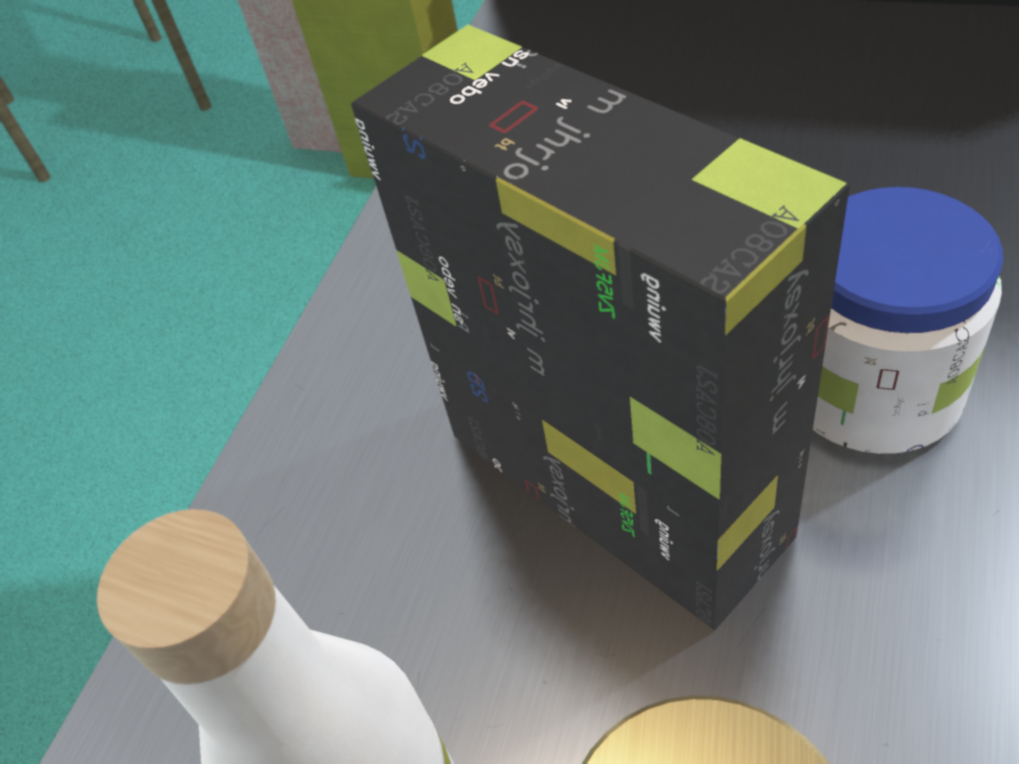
What is the distance between the camera and the box near 613,303? Measure in mm. A rough figure will do.
Answer:
306
What is the distance between the camera and the jar near 906,319? Measure in mm. A rough figure will do.
Answer:
388
What is the distance between the camera and the point at 873,418? Measure in mm. A rough figure will do.
Answer:
433
What is the distance between the camera and the point at 1011,285? Measure in mm. A rough figure will do.
Answer:
510
